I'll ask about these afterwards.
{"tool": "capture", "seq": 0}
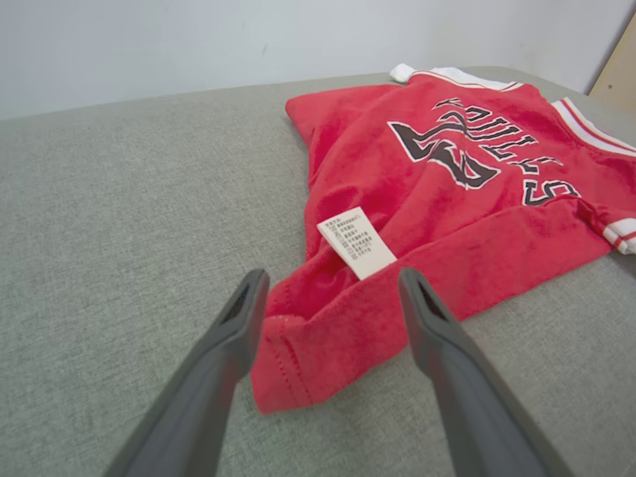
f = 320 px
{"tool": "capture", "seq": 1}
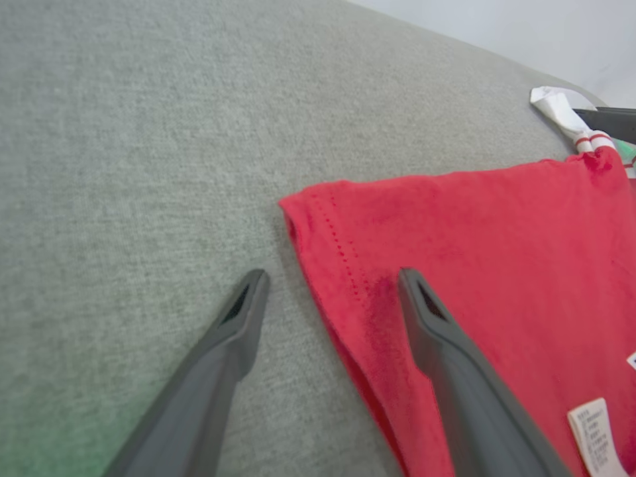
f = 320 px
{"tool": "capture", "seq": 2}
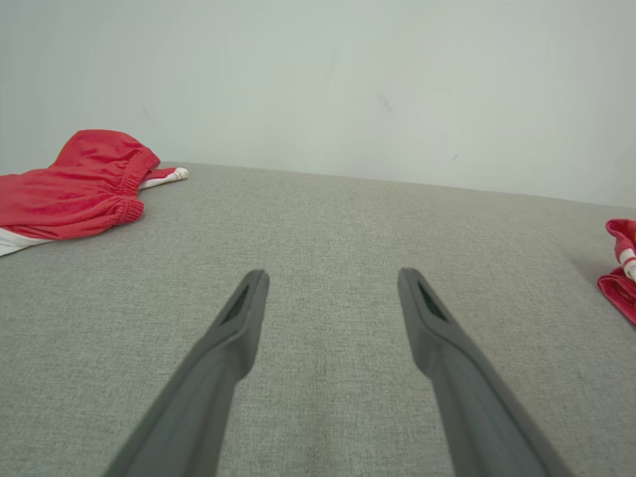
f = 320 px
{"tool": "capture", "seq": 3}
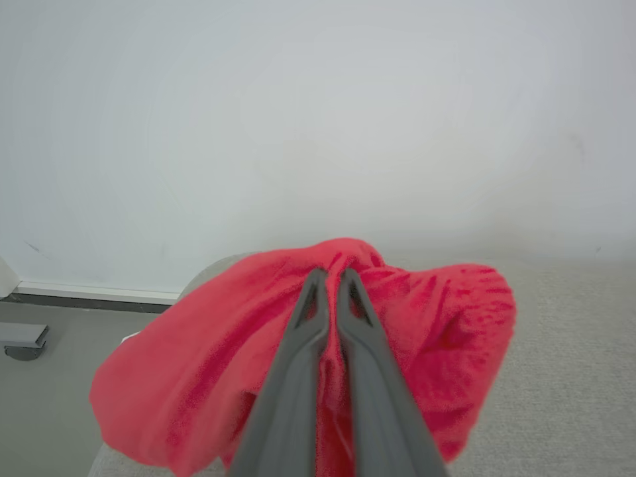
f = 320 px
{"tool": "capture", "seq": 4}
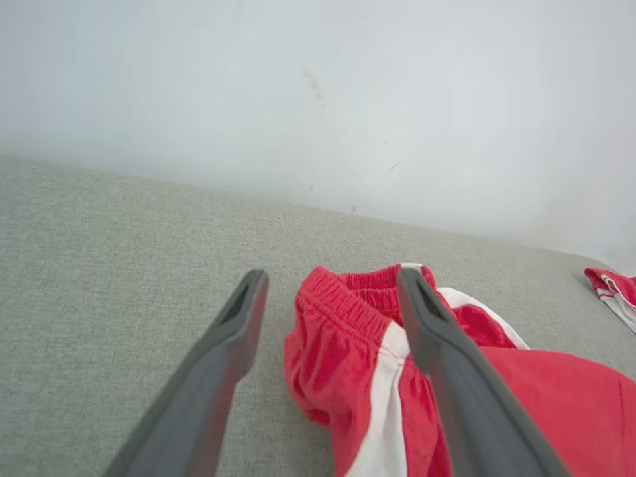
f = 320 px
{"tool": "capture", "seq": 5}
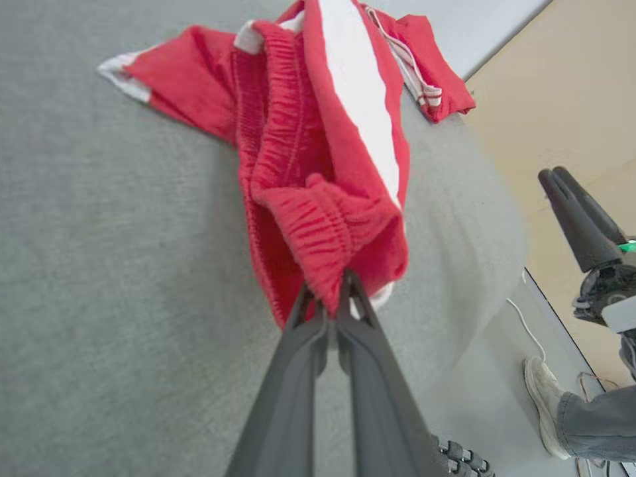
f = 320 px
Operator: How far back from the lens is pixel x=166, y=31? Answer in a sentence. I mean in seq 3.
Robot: Pixel x=166, y=31 has a depth from the camera of 14.6 inches.
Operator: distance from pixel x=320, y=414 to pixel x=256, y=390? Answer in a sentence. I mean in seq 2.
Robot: Going straight from pixel x=320, y=414 to pixel x=256, y=390 covers 1.5 inches.
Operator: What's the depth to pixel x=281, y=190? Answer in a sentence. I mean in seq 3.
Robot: From the lens, pixel x=281, y=190 is about 19.2 inches away.
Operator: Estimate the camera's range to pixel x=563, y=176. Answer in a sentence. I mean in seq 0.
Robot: Pixel x=563, y=176 is at a depth of 10.2 inches.
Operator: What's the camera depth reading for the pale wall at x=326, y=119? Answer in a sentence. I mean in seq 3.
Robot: The pale wall at x=326, y=119 has a depth from the camera of 16.5 inches.
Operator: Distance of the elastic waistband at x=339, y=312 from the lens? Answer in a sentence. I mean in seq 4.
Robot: From the lens, the elastic waistband at x=339, y=312 is about 5.6 inches away.
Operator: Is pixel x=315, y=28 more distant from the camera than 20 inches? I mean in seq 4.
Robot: no
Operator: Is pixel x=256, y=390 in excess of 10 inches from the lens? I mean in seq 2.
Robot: no
